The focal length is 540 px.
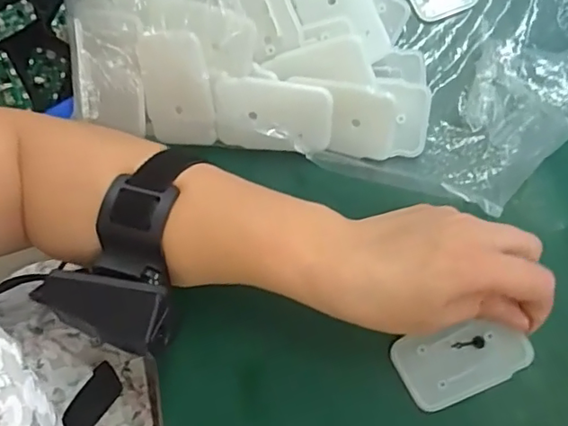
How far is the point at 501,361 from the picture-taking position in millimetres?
289

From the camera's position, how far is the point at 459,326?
296mm

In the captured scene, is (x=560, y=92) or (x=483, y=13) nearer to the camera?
(x=560, y=92)

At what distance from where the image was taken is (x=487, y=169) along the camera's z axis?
0.307m

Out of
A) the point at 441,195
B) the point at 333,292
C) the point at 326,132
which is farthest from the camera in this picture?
the point at 326,132

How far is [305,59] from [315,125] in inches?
1.52

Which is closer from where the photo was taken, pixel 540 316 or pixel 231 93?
pixel 540 316

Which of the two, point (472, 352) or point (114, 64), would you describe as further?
point (114, 64)

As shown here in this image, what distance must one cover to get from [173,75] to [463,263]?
0.198 metres

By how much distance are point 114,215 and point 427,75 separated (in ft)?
0.666

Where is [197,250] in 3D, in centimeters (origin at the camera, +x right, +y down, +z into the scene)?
(-4.5, 1.9, 29.1)

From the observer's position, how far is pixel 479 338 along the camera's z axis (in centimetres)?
29.3

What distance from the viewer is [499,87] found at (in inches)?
12.57

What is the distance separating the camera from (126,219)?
10.92 inches

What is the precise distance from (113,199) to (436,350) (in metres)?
0.191

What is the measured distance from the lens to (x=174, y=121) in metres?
0.337

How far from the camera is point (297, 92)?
0.311 m

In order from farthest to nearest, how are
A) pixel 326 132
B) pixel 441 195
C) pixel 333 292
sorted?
pixel 326 132 > pixel 441 195 > pixel 333 292

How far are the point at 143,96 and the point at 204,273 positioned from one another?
119mm

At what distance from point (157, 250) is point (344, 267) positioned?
3.76 inches

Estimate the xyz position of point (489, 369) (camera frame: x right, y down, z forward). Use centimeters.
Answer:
(11.1, 8.5, 29.1)

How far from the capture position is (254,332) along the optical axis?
0.328m

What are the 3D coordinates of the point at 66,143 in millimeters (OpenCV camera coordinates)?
(-118, -38, 304)
